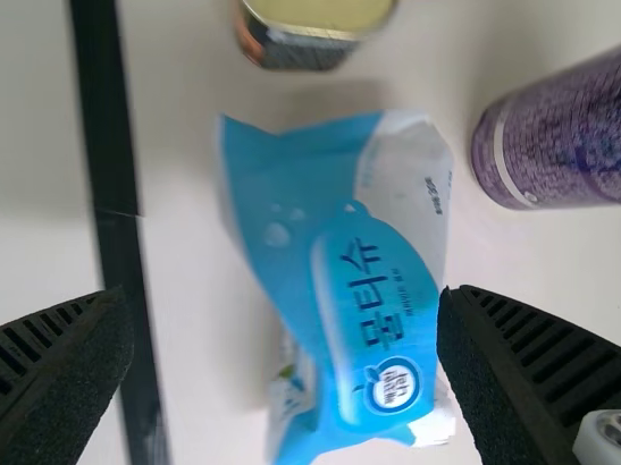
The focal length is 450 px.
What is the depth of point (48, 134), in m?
0.17
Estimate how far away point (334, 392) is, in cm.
13.3
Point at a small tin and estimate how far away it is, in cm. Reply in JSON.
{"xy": [284, 34], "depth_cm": 15.1}
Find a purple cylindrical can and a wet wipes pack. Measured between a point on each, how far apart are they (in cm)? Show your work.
Purple cylindrical can: pixel (586, 136), depth ≈ 14.8 cm
Wet wipes pack: pixel (336, 204), depth ≈ 14.1 cm
Gap across the image ≈ 8.8 cm
Depth gap = 14.8 − 14.1 = 0.7 cm
Total distance = √(gap across the image² + depth gap²) = √(8.8² + 0.7²) = 8.8 cm
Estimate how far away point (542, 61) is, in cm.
21.6
